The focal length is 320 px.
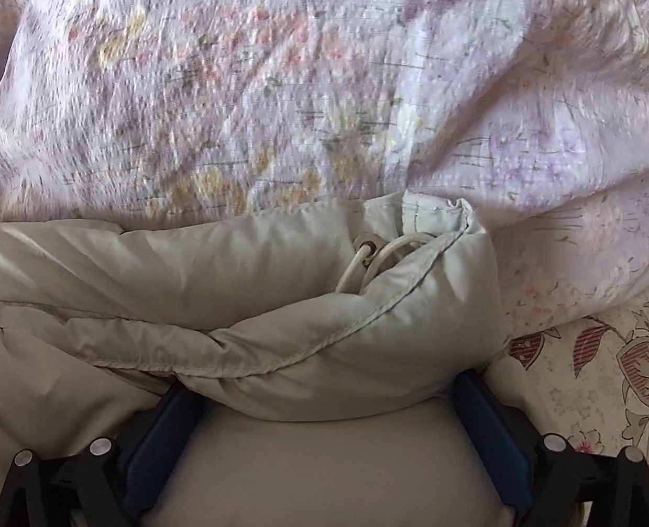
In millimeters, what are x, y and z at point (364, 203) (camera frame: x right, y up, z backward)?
(13, 20, -105)

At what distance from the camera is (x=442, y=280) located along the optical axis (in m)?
0.09

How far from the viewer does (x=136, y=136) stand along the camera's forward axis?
0.09 metres

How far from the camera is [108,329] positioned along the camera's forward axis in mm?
93

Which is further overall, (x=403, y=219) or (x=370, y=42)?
(x=403, y=219)

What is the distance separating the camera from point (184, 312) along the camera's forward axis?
0.324ft

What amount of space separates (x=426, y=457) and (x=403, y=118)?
10.8 centimetres

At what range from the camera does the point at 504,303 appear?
0.12 meters

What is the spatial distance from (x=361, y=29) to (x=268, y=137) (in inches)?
1.75

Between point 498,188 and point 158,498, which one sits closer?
point 158,498

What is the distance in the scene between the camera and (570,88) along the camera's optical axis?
0.08 metres

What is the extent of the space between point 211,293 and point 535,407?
111mm

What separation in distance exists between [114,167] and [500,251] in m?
0.15

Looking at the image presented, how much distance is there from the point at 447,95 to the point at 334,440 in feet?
0.38

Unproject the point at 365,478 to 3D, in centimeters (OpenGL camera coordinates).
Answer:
(1.2, -6.4, -8.0)

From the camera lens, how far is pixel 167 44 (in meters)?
0.08

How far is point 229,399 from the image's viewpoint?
0.09 m

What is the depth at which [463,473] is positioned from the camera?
0.255ft

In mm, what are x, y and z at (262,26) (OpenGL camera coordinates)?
(-19, 71, -75)

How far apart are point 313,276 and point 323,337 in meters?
0.02

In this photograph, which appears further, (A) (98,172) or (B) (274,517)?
(A) (98,172)
